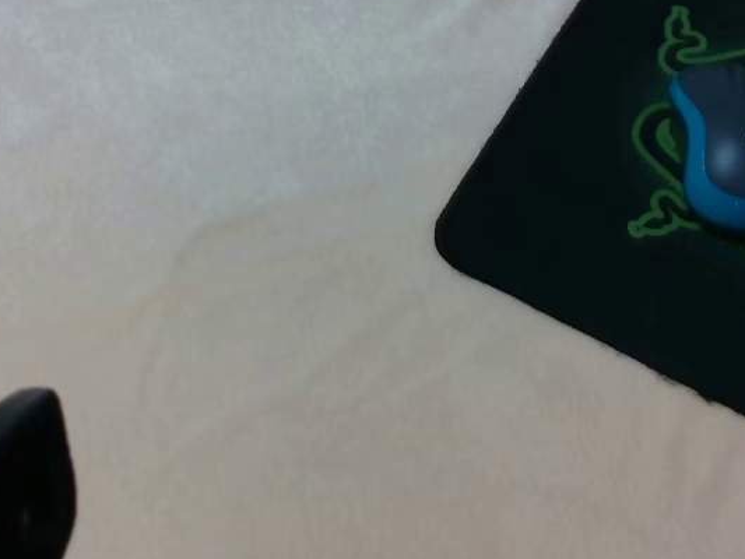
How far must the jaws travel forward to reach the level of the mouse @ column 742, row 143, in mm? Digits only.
255
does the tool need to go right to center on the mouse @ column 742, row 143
Yep.
